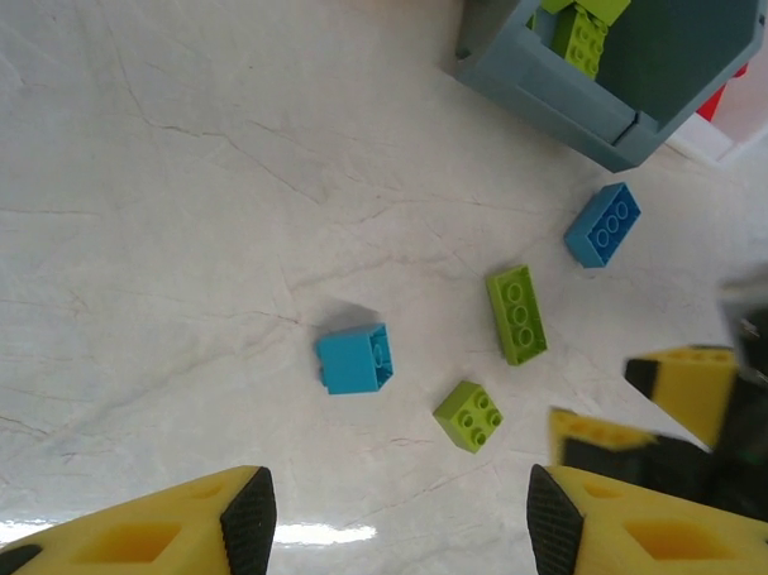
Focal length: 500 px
Question: Approaching the light-blue brick @ (353, 359) to sweep it over to the darker blue brick @ (602, 224): come at it from the left or right, in camera terms?
Answer: Left.

Question: Using top-left origin pixel coordinates, which of the small lime brick @ (468, 416) or the darker blue brick @ (602, 224) has the minimum vertical coordinate?
Answer: The darker blue brick.

Question: To crop this photo so the light-blue brick @ (353, 359) stays in but the darker blue brick @ (602, 224) is cut off, which side should I trim from, left or right?
Answer: Right.

